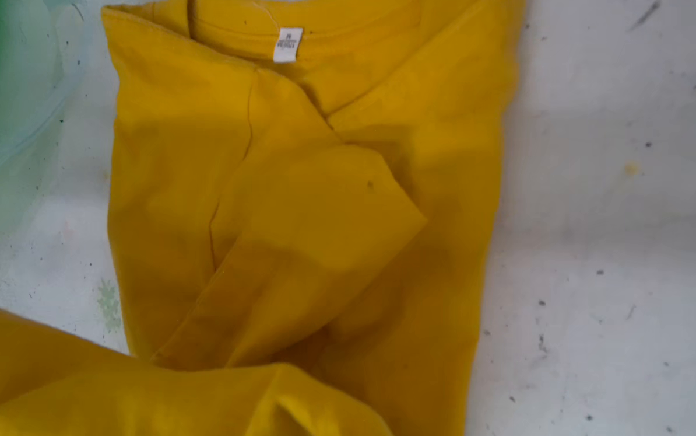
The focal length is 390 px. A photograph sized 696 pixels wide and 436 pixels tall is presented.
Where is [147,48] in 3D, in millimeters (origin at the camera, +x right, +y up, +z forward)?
(-106, 83, 216)

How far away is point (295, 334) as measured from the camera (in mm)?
165

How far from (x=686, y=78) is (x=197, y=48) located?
0.692ft

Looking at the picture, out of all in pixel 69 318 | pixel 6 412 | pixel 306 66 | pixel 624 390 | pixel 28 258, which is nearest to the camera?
pixel 6 412

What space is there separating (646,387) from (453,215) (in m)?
0.091

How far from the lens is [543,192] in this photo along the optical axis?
0.154m

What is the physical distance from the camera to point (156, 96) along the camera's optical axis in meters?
0.221

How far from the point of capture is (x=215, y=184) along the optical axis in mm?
206

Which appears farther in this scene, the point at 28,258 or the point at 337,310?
the point at 28,258

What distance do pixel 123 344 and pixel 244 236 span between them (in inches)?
6.03

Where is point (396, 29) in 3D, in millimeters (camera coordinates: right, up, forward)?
(21, 76, 176)

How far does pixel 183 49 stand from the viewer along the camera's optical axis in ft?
0.693

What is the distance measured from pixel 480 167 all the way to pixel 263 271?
10.2cm

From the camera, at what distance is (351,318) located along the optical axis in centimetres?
17.2

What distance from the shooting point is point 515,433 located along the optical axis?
0.157m

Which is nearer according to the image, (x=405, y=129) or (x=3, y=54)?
(x=405, y=129)

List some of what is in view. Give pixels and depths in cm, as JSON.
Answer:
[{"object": "neck label", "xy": [288, 44], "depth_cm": 20.0}]

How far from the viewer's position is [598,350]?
0.475 feet
